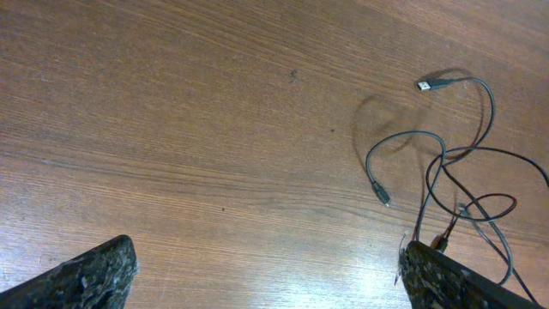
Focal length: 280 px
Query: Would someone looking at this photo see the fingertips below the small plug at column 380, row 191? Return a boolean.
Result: true
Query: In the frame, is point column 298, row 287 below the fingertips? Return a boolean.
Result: true
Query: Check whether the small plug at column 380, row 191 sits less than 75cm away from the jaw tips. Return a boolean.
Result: true
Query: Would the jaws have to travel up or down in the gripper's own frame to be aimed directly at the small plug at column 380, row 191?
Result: down
